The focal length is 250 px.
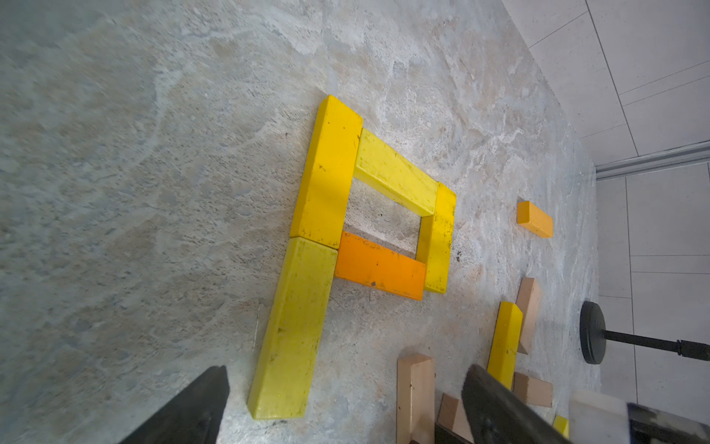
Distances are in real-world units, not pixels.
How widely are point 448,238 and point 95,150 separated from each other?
22.9 cm

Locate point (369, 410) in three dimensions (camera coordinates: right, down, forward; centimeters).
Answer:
(1.8, 11.6, 17.2)

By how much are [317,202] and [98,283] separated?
0.331 feet

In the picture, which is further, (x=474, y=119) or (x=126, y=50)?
(x=474, y=119)

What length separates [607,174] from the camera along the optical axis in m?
0.658

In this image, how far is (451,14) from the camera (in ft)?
0.898

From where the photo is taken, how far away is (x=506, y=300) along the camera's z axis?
0.988ft

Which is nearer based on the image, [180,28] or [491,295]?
[180,28]

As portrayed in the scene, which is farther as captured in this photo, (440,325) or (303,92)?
(440,325)

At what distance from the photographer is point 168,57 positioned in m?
0.119

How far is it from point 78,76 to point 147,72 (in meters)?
0.024

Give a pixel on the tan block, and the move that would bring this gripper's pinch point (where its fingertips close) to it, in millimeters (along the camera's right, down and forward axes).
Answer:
(414, 392), offset (52, 60, 88)

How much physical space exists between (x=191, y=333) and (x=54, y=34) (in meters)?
0.126

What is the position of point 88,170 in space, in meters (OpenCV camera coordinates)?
(-0.104, -0.024, 0.100)

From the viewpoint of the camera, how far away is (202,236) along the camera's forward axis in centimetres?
12.2

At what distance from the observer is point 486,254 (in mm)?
281

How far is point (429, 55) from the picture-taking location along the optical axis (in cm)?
24.4

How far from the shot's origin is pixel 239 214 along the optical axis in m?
0.133
